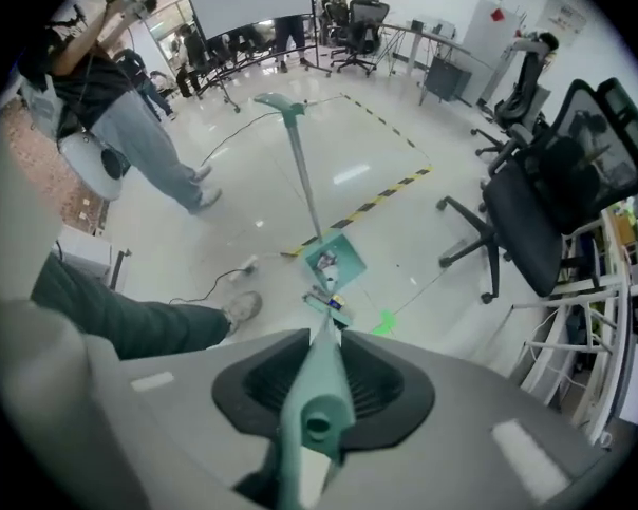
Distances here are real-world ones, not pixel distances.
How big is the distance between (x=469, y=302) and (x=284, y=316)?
1.016 meters

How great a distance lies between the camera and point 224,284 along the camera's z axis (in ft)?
2.672

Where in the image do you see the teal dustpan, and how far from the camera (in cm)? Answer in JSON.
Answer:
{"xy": [350, 253], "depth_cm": 77.1}

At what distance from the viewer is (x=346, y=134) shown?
3.387ft

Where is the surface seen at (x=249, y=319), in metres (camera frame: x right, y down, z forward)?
(-0.356, 0.330, 0.757)

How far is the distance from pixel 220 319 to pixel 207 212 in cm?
75.6

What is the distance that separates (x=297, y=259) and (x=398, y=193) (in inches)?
28.15

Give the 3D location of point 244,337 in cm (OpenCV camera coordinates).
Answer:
(-38.6, 42.4, 73.5)

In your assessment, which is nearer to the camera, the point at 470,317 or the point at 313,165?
the point at 470,317

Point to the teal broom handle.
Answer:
(316, 404)

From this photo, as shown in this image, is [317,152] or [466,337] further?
[317,152]

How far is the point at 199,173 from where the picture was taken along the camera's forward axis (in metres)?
1.059

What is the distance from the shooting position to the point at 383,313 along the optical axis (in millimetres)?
712

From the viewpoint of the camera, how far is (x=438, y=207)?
32.04 inches

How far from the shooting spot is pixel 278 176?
96.8 centimetres

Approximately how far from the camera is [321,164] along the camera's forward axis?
3.172 feet

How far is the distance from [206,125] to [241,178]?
4.119ft

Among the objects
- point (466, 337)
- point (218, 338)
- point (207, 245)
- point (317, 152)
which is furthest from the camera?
point (317, 152)

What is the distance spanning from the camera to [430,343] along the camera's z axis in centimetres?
64.6
